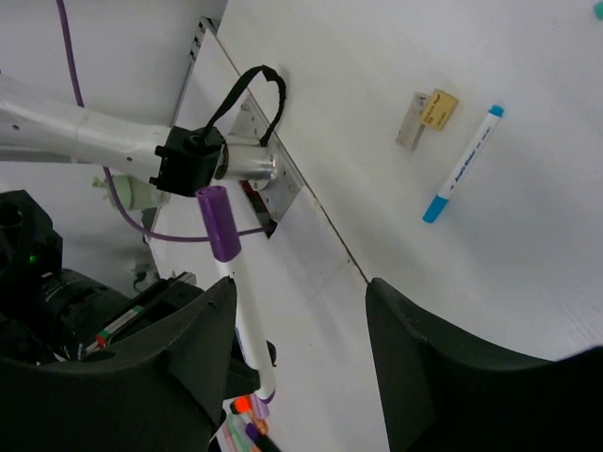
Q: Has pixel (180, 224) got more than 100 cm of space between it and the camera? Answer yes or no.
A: No
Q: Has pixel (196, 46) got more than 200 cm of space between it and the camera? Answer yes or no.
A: No
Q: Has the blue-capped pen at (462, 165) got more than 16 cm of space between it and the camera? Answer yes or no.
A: Yes
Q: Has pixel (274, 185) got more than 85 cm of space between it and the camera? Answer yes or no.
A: No
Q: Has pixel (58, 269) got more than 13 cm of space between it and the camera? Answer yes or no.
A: Yes
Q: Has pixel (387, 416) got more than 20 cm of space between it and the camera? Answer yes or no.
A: No
